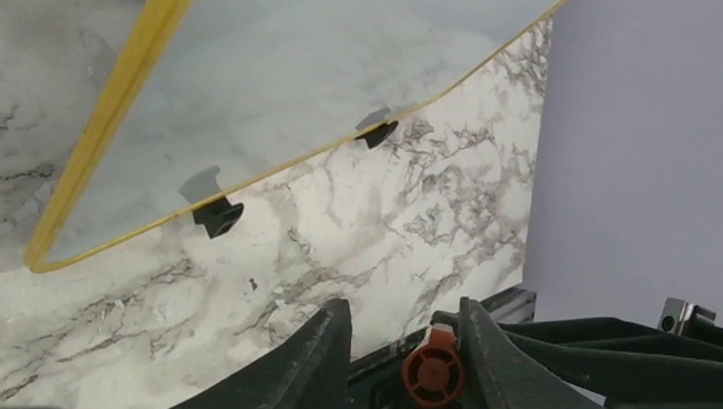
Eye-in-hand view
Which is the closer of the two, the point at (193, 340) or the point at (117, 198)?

point at (117, 198)

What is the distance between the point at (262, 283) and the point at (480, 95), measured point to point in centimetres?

34.4

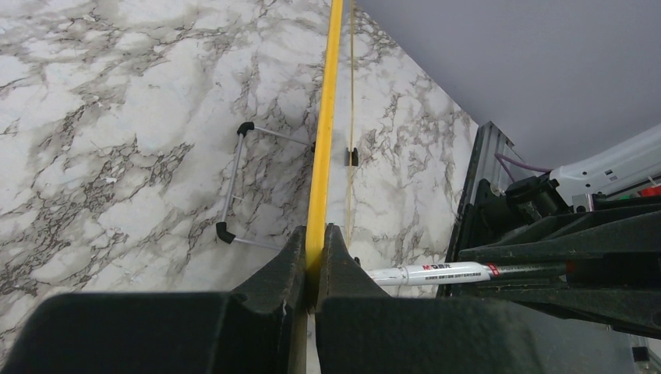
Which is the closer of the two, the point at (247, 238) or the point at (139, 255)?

point at (139, 255)

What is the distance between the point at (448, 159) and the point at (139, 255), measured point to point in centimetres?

55.1

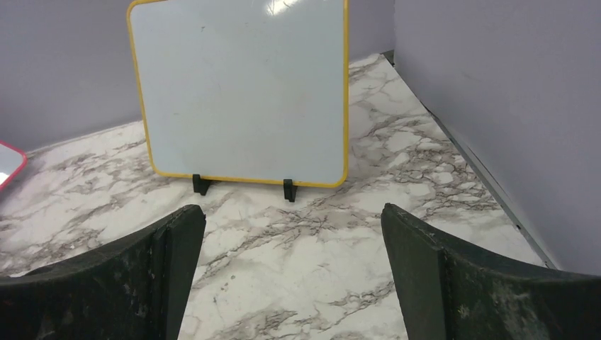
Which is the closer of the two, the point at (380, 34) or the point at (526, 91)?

point at (526, 91)

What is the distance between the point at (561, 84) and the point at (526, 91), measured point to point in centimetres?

4.7

